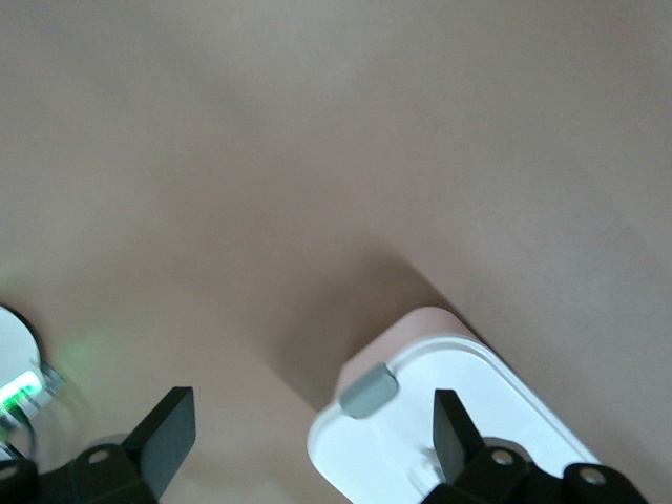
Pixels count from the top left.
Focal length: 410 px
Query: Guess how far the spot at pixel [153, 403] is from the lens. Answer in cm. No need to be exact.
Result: About 63 cm
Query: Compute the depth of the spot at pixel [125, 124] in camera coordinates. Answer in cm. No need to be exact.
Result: About 51 cm
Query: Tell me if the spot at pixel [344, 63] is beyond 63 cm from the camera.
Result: No
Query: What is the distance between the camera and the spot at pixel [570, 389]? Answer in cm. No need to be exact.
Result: About 57 cm
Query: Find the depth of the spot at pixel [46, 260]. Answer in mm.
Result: About 569 mm
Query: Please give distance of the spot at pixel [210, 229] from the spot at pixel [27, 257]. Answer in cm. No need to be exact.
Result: About 27 cm
